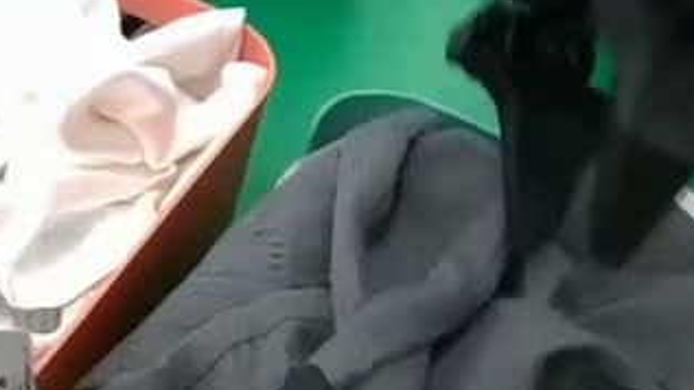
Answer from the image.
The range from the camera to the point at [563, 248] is 254 millimeters.
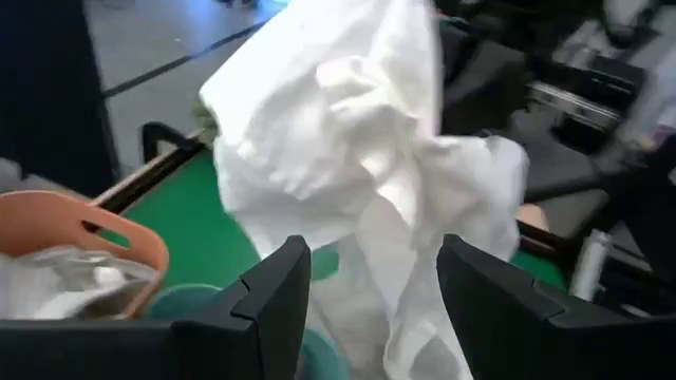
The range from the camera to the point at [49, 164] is 1423 millimeters.
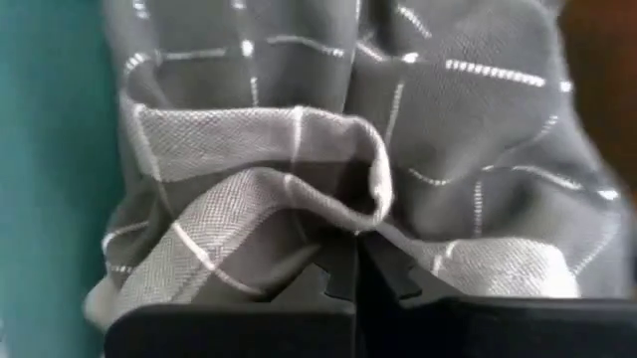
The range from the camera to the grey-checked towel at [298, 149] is 90 millimeters.
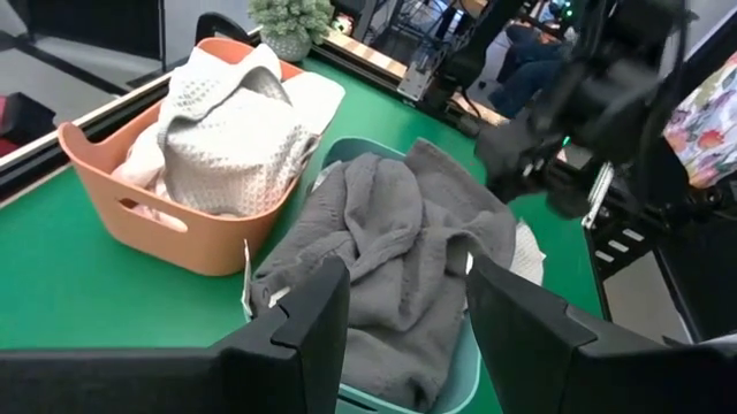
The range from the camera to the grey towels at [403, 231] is 325 millimeters.
